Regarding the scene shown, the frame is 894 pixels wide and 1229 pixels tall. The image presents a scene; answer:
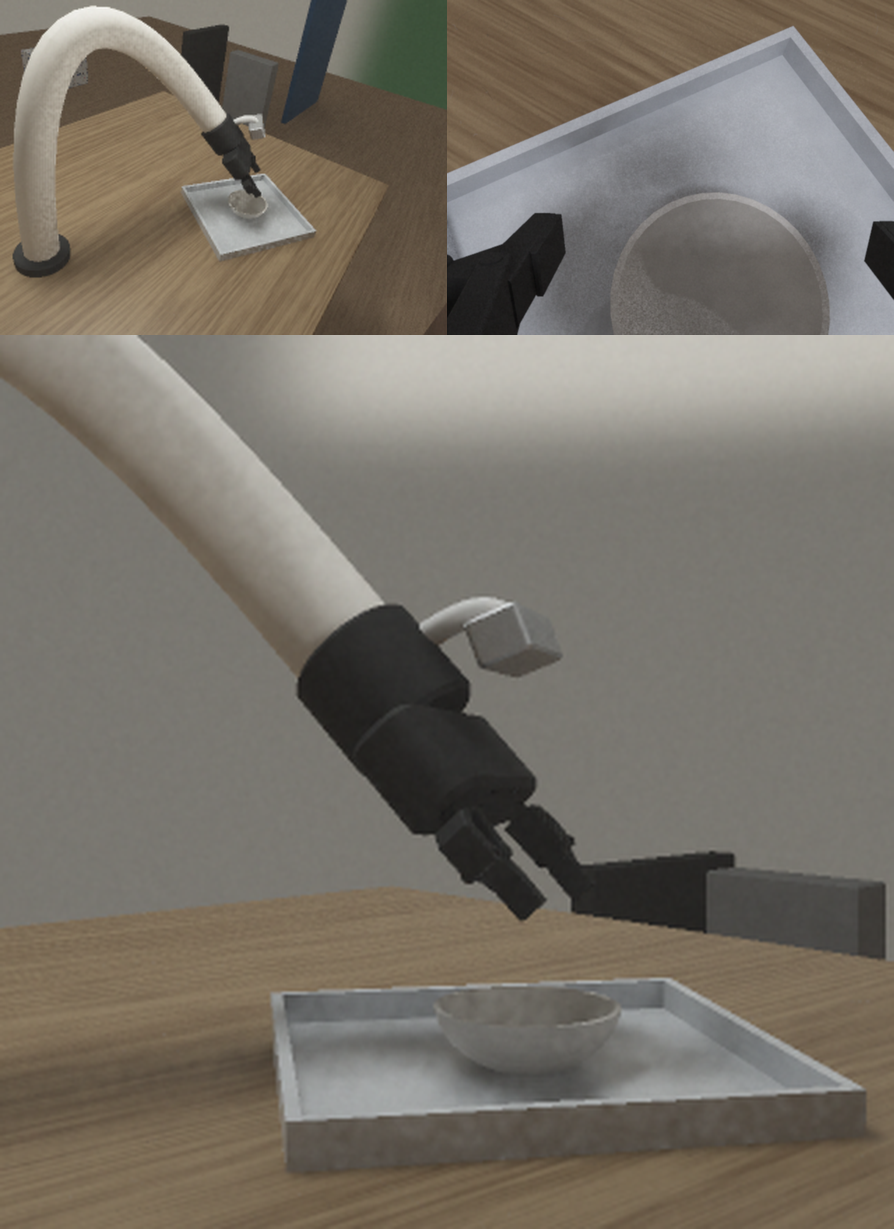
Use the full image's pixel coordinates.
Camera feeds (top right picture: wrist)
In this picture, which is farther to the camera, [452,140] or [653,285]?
[452,140]

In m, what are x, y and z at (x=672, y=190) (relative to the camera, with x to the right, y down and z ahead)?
(0.001, 0.012, 0.196)

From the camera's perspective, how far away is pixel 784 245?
16.7 centimetres

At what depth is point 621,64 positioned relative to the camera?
227 millimetres

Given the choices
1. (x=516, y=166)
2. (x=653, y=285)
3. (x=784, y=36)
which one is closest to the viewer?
(x=653, y=285)

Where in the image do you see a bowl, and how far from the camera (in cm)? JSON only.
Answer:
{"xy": [718, 273], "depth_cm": 17.7}

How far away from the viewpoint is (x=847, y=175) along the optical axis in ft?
0.659

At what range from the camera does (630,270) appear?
0.161 m

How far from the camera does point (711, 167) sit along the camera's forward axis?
201 mm

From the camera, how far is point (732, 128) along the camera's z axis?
210 millimetres

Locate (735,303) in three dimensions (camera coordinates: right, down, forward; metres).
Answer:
(0.030, 0.063, 0.172)

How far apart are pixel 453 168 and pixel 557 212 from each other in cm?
6.4

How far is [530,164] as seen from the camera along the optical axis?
19.7 centimetres

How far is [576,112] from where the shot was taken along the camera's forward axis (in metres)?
0.215

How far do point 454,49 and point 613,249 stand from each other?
0.159 m

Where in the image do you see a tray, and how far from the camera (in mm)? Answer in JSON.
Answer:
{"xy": [680, 148], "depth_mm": 204}

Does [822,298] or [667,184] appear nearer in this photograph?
[822,298]

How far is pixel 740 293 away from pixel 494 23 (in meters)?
0.216

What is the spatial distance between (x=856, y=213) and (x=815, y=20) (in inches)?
5.09
